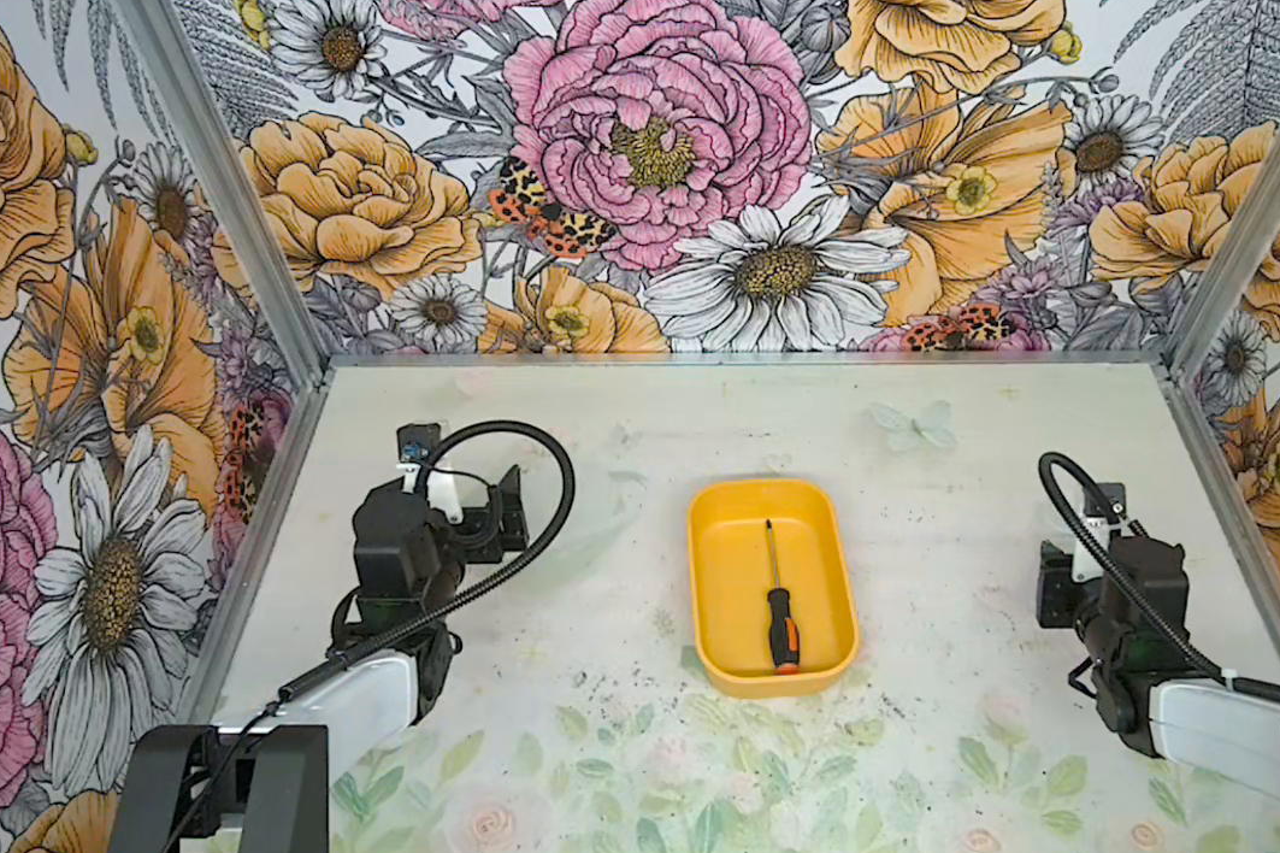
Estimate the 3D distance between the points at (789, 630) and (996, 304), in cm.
55.2
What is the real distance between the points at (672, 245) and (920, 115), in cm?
32.9
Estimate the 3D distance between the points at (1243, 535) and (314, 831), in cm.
106.8
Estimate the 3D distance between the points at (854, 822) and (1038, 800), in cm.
17.8
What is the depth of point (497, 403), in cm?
120.0
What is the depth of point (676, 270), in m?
1.172
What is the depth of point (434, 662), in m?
0.693
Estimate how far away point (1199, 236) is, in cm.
113.8
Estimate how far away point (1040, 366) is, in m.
1.262
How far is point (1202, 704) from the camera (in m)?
0.624
